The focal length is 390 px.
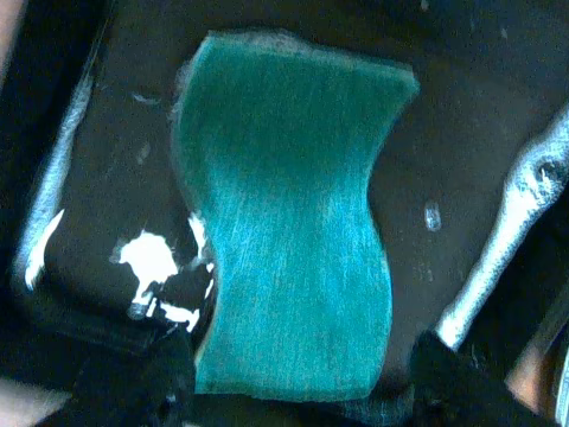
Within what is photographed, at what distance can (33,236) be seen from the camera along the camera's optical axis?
0.137 metres

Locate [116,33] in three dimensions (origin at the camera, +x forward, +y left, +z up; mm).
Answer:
(125, 54, 58)

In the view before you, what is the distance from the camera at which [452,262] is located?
162 mm

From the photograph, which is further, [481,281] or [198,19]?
[481,281]

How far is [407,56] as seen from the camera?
0.138 m

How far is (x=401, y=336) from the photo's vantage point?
0.168m

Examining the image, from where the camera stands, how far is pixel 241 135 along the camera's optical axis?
13.1 cm

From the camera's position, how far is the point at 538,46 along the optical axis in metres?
0.142

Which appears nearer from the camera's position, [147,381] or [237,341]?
[147,381]

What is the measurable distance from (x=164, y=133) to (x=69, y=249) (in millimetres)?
55

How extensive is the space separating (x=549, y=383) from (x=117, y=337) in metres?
0.201

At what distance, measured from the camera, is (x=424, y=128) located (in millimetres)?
145

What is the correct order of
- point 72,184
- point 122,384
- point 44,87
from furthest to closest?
point 72,184
point 44,87
point 122,384

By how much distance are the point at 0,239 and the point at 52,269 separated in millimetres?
22

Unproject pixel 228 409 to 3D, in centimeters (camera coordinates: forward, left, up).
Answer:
(14.6, 2.1, -7.4)

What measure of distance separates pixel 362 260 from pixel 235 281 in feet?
0.153

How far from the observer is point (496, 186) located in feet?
0.508
